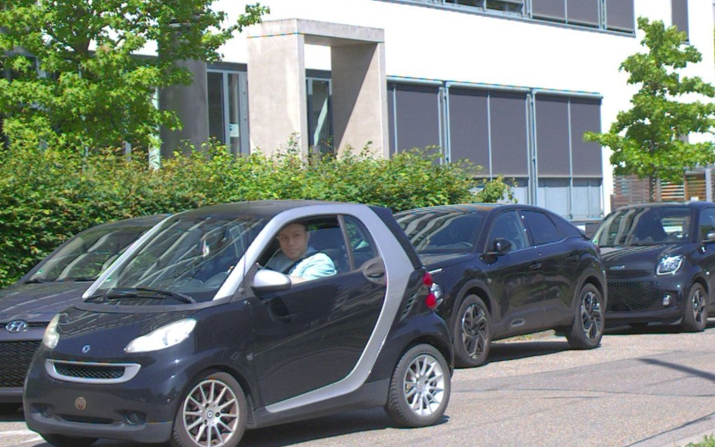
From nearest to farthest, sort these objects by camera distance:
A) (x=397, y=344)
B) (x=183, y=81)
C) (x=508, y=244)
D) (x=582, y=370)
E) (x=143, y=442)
(x=143, y=442)
(x=397, y=344)
(x=582, y=370)
(x=508, y=244)
(x=183, y=81)

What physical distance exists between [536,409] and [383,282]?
1332 millimetres

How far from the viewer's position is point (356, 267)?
1357cm

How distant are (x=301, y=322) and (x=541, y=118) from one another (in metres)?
31.9

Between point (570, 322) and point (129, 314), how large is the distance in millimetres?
11630

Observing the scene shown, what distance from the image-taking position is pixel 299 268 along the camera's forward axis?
1300cm

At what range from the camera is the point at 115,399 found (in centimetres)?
1286

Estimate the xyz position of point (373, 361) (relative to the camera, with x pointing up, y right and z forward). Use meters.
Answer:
(-0.89, 0.10, 13.64)

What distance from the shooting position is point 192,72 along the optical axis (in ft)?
85.9

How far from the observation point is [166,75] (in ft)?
77.7

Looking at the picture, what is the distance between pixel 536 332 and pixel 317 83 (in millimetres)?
13131

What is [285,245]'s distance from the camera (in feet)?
44.4

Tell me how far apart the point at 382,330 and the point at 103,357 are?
1847 mm

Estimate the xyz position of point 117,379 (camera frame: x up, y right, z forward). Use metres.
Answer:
(-0.96, -1.49, 13.07)

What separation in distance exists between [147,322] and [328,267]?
127cm

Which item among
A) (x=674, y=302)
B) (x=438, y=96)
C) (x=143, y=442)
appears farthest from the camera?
(x=438, y=96)

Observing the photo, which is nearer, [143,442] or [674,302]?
[143,442]

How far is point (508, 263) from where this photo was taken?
19.6 m

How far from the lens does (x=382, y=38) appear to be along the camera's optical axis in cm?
3680

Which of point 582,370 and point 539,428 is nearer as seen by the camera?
point 539,428

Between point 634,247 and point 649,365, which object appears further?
point 634,247

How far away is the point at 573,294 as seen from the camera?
20.8 m

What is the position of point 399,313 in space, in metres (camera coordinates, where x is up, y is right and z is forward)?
(-0.59, 0.28, 13.87)
